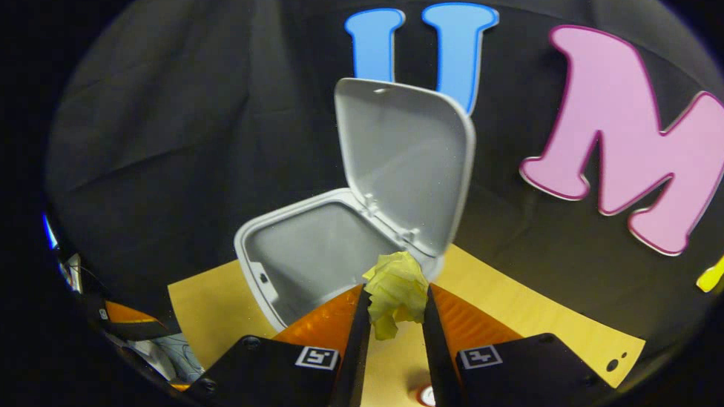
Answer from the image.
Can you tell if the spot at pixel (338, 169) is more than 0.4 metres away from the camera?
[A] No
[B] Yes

[B] Yes

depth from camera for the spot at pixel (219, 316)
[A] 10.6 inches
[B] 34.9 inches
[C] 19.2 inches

[C] 19.2 inches

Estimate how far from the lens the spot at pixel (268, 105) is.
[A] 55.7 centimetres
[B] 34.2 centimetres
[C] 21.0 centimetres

[A] 55.7 centimetres

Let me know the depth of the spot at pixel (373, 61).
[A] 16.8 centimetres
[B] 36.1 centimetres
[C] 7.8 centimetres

[B] 36.1 centimetres

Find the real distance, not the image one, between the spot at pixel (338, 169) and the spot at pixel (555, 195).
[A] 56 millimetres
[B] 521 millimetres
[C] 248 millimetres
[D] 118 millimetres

[B] 521 millimetres

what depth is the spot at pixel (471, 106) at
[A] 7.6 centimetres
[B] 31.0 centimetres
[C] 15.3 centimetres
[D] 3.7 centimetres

[B] 31.0 centimetres

